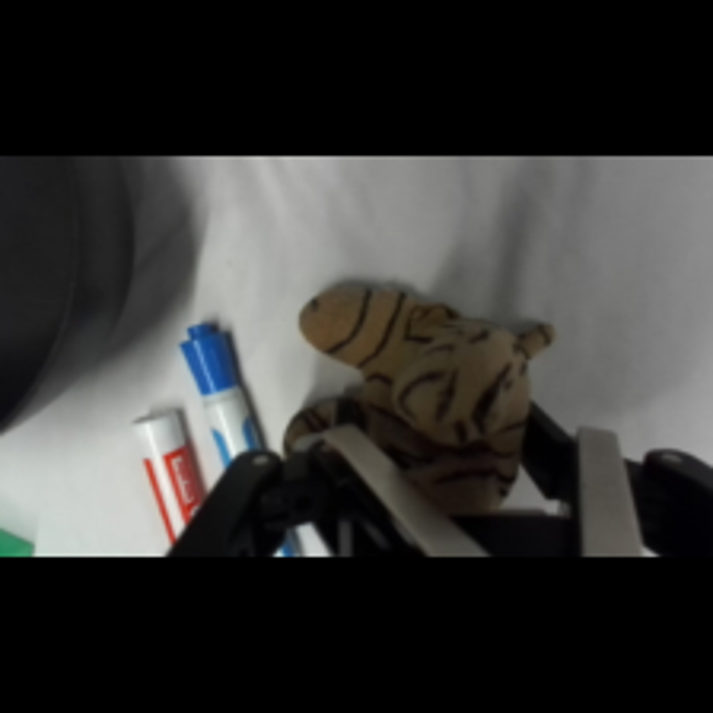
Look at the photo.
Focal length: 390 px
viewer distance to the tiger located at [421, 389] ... 4 inches
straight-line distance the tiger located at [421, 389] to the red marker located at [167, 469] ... 5 inches
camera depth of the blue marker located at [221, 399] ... 6 inches
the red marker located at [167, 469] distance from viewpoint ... 6 inches
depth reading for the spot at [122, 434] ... 7 inches
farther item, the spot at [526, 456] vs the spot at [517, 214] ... the spot at [517, 214]
